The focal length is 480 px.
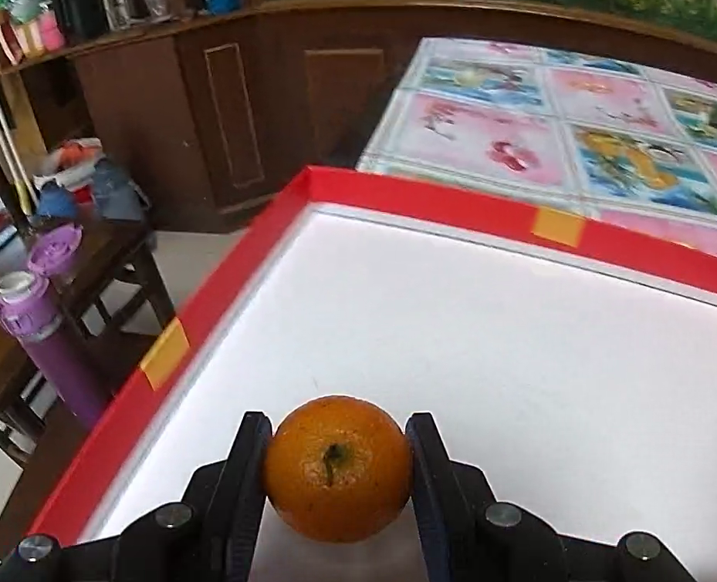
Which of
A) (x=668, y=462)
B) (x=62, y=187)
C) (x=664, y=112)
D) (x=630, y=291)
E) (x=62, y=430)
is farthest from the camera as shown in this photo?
(x=62, y=187)

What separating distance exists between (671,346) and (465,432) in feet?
0.377

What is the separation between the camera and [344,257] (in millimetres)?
235

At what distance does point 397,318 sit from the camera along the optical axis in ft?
0.673

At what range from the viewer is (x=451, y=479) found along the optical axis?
90 millimetres

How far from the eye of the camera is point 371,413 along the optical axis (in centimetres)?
10.6

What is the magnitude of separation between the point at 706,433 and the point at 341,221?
0.209 m

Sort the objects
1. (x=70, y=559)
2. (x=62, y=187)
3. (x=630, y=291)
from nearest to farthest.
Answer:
(x=70, y=559), (x=630, y=291), (x=62, y=187)

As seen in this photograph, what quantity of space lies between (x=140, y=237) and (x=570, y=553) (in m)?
0.836

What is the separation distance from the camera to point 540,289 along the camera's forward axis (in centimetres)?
21.8

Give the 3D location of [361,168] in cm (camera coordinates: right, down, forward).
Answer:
(0.2, -8.0, 30.3)

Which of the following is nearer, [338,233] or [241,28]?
[338,233]

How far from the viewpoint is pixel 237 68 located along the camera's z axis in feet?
4.173

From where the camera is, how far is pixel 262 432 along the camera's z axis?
109 millimetres

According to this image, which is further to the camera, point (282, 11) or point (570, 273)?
point (282, 11)

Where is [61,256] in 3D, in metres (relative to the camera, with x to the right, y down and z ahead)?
(-0.281, -0.035, 0.389)

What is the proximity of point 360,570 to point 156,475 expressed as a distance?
78 mm

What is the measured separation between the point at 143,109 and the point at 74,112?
0.644 metres

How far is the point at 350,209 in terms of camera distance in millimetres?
257

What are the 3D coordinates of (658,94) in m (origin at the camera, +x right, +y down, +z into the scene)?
(0.358, -0.234, 0.448)

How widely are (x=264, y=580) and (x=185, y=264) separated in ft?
4.746

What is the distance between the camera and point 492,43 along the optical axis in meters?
0.549
